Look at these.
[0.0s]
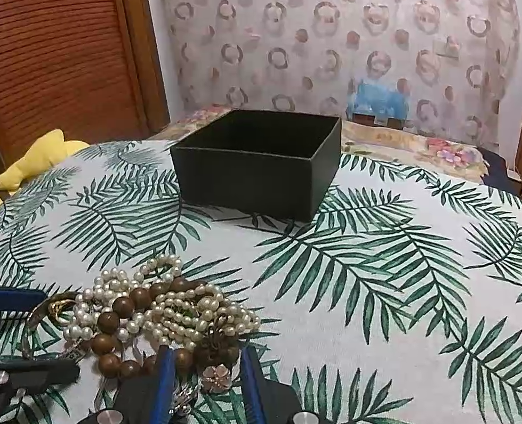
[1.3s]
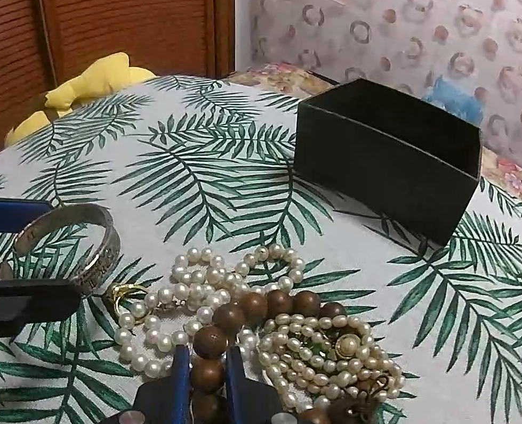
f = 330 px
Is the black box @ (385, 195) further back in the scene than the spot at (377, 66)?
No
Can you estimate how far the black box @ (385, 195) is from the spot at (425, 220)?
It's about 3.2 centimeters.
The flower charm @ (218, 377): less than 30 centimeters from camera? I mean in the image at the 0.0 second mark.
Yes
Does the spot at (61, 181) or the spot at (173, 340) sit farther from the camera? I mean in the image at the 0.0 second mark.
I think the spot at (61, 181).
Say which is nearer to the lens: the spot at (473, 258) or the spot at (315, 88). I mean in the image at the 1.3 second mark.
Pretty sure it's the spot at (473, 258).
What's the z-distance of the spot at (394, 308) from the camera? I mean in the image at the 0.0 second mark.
I'd say 19.1 centimeters.
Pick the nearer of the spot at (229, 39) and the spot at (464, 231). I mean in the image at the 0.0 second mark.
That's the spot at (464, 231).
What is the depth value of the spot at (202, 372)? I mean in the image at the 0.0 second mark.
Depth: 15.1 centimeters.
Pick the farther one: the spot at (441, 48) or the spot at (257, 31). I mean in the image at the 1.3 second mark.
The spot at (257, 31) lies farther out.
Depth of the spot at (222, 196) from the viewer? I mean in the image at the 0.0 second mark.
Somewhere near 29.0 centimeters.
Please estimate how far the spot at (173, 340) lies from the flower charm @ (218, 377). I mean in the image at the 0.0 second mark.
Best guess: 4.1 centimeters.
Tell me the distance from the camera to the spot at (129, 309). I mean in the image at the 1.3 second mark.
It's roughly 14.8 centimeters from the lens.
